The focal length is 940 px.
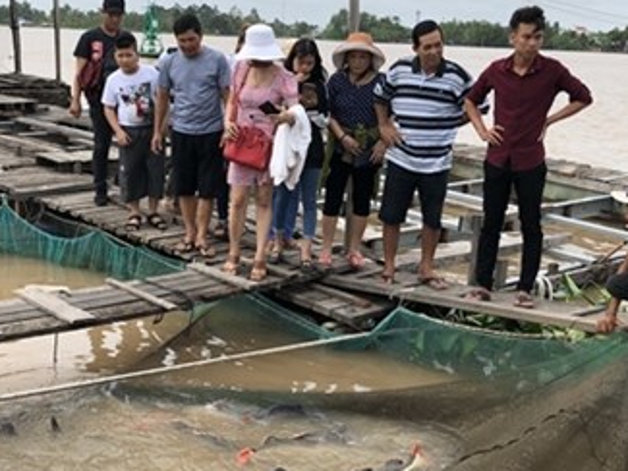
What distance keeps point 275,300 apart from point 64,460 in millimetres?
2060

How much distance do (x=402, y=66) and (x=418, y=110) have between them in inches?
10.5

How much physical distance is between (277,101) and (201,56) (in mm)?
691

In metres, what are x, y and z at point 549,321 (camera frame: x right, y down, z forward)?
(1.28, 0.47, 5.24)

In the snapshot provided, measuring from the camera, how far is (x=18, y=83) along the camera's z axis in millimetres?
16430

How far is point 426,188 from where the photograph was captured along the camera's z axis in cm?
557

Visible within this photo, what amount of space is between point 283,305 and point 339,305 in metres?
0.44

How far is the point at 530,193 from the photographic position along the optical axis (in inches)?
211

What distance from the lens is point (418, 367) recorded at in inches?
214

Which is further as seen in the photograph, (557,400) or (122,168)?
(122,168)

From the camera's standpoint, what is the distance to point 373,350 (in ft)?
18.7

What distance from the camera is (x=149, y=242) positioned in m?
6.70

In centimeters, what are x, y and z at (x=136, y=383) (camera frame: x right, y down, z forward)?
(-98, 82, 516)

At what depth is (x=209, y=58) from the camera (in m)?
5.84

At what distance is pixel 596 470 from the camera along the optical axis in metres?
3.71

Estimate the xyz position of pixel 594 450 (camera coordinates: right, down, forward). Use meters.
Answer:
(1.08, 0.84, 3.75)

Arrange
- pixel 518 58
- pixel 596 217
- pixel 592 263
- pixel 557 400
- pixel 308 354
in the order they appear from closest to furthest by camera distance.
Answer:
pixel 557 400, pixel 518 58, pixel 308 354, pixel 592 263, pixel 596 217

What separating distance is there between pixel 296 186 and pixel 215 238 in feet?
3.38

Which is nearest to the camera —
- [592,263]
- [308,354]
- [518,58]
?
[518,58]

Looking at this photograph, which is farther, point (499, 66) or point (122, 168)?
point (122, 168)

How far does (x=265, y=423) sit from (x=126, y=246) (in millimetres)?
2345

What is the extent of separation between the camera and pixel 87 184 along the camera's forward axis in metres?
8.80

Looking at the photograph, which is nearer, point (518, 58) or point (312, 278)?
point (518, 58)
